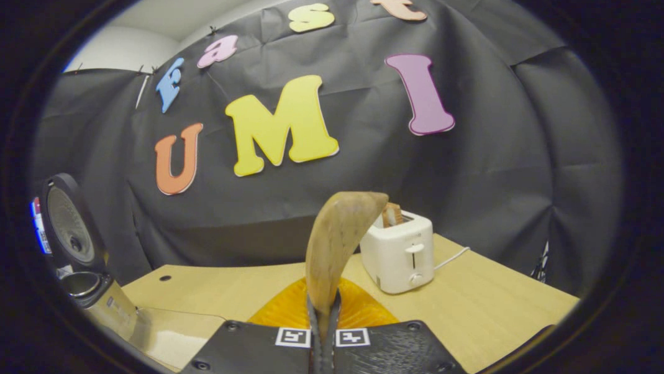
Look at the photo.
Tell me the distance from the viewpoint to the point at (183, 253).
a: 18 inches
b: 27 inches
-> b
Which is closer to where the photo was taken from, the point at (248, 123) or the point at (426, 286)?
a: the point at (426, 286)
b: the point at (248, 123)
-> a
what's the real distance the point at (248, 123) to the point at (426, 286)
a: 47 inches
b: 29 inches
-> b
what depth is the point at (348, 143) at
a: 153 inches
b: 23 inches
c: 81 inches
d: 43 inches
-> b
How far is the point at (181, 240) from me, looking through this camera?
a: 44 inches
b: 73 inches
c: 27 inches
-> c
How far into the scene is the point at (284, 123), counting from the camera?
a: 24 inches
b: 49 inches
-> a
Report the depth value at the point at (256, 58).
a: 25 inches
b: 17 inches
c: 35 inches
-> a
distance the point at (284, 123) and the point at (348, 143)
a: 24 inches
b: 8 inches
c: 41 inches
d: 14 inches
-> b
